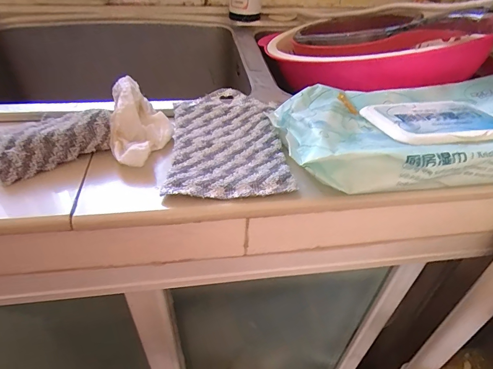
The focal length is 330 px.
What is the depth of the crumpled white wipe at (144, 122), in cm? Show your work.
Edge pixels: (128, 75), (129, 166)
Actual span ≈ 7.0 cm
Span in the image = √((129 − 128)² + (166 − 75)²) = 91 px
Depth = focal length × actual span / span in the image = 330 × 7.0 / 91 = 25.4 cm
